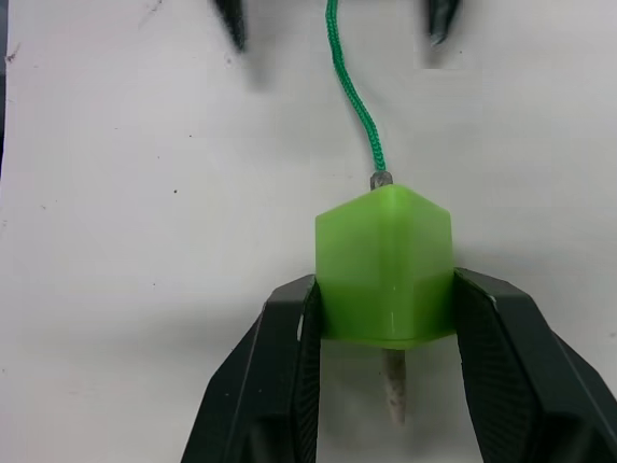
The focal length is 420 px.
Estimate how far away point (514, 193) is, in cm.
10.6
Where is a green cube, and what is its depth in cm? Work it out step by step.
Position in the image: (383, 244)
Endpoints: (383, 187), (385, 347)
Apparent size = √((385 − 383)² + (347 − 187)²) = 160 px
Real size ≈ 2.9 cm
Distance from the camera = focal length × real size ÷ apparent size = 420 × 2.9 ÷ 160 = 7.6 cm
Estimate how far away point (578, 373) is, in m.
0.06
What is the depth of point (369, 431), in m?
0.09
